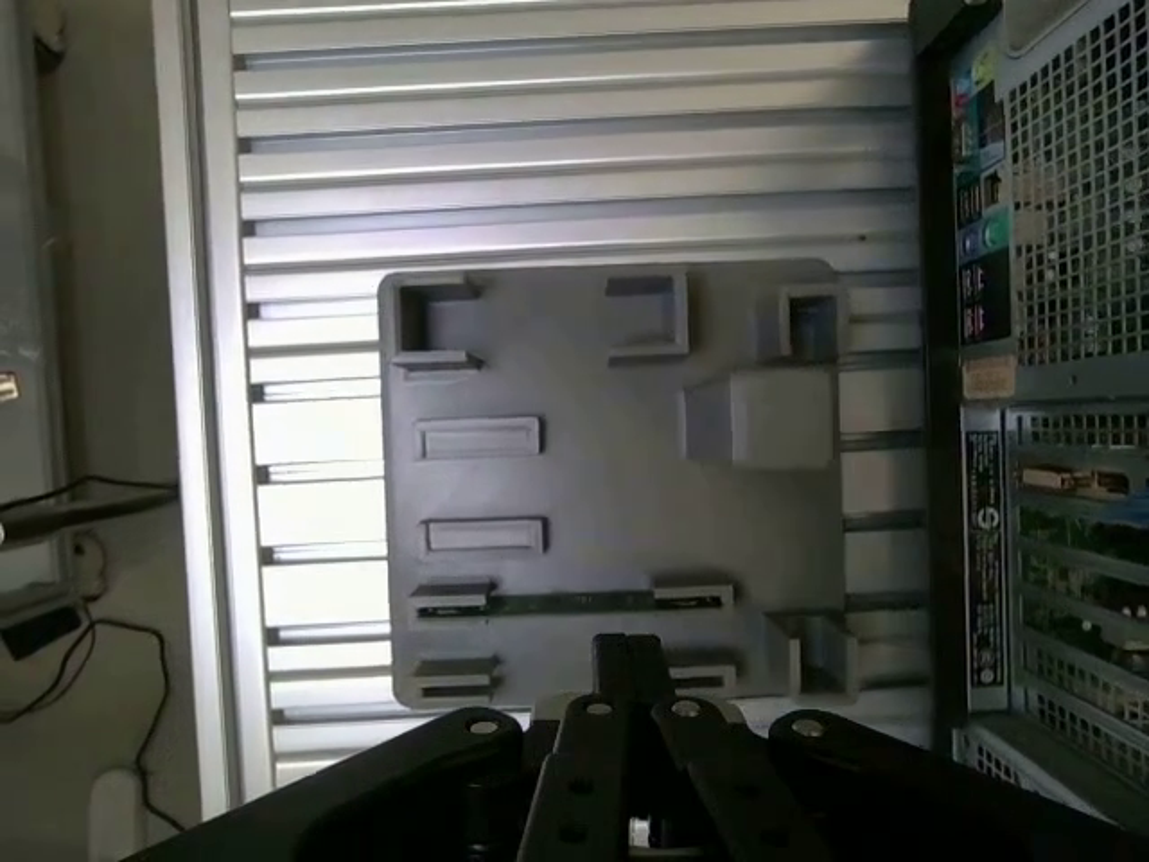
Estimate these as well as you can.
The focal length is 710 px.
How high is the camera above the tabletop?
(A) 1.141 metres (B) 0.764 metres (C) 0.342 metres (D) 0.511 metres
C
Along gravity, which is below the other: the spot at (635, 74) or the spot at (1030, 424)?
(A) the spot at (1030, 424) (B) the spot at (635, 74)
B
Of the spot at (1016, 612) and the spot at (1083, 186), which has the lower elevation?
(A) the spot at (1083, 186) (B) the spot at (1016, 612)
B
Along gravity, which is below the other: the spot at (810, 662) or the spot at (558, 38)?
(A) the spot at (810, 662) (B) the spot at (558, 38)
B
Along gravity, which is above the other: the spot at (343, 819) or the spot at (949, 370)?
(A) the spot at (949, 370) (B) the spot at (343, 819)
B
